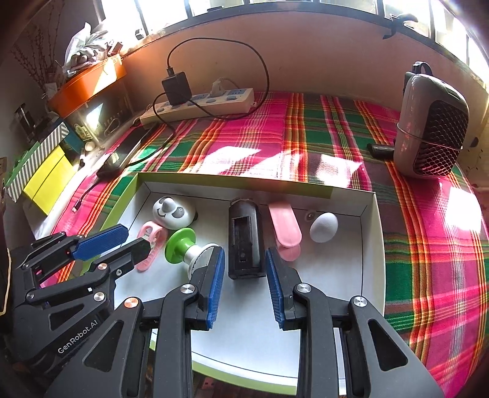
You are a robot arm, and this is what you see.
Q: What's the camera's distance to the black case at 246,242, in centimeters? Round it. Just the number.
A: 13
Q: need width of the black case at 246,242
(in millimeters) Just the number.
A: 25
